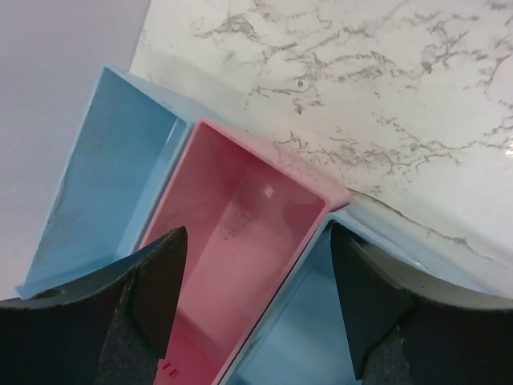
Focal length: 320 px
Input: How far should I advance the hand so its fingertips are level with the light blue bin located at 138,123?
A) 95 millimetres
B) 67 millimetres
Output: A)
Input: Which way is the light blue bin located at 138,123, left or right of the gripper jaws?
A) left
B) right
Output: A)
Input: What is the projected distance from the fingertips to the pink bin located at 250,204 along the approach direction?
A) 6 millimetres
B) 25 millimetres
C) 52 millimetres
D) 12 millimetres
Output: C)
